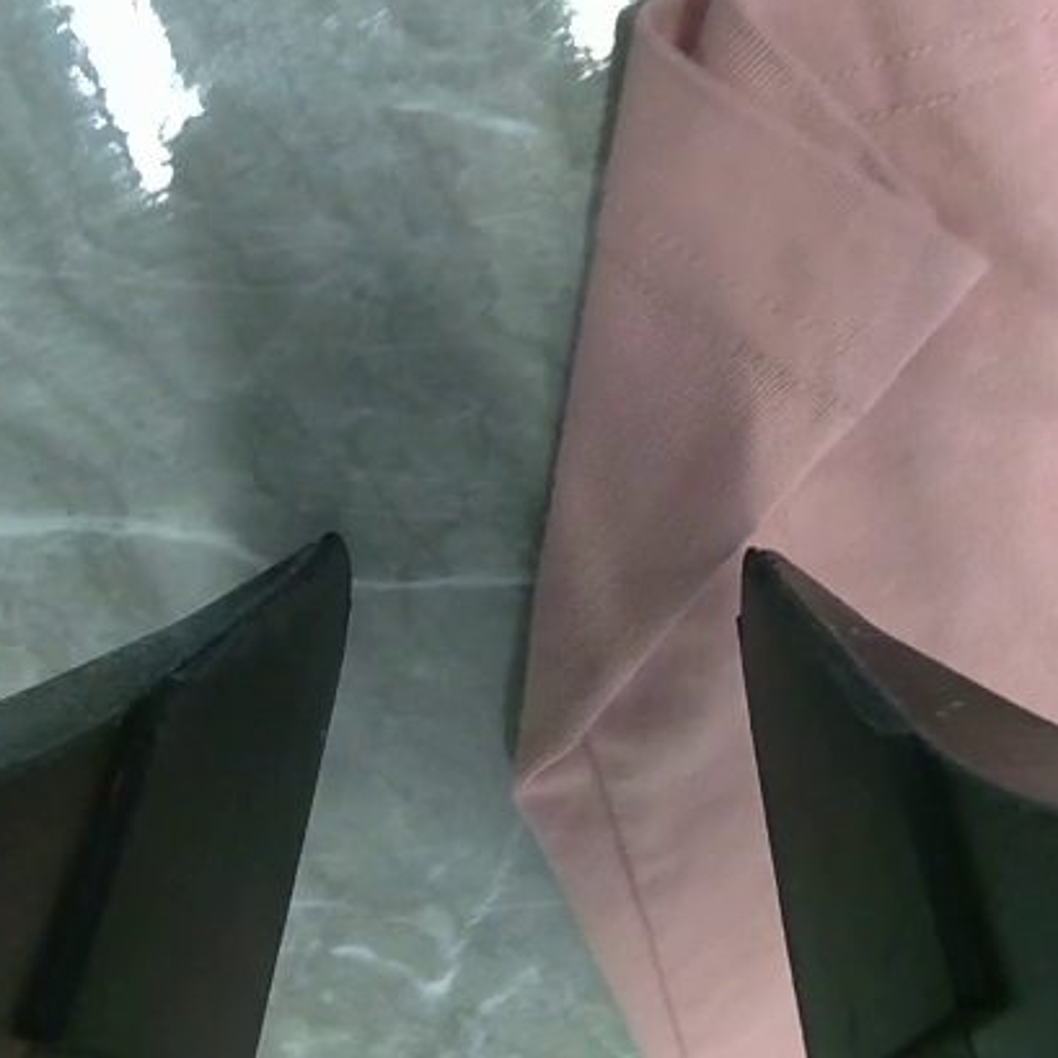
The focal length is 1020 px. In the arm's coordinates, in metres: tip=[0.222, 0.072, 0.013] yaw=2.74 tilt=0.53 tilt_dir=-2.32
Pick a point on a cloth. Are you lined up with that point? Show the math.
Cloth: at (1002, 296)
Spot straight below the gripper: (534, 545)
Error right in the picture ≈ 0.071 m
Error up in the picture ≈ 0.038 m
Picture right, in the arm's axes = (cos(yaw), sin(yaw)) = (cos(2.74), sin(2.74)) = (-0.920, 0.391)
Picture up, in the arm's axes = (-sin(yaw), cos(yaw)) = (-0.391, -0.920)
Move = error right × picture right + error up × picture up = 0.071 × (-0.920, 0.391) + 0.038 × (-0.391, -0.920) = (-0.080, -0.007) m
New position = tip + move = (0.222, 0.072) + (-0.080, -0.007) = (0.142, 0.065) m
Distance to move = √((-0.080)² + (-0.007)²) = 0.080 m
Lined up (within 0.02 m)? 0.080 ≥ 0.02, so no
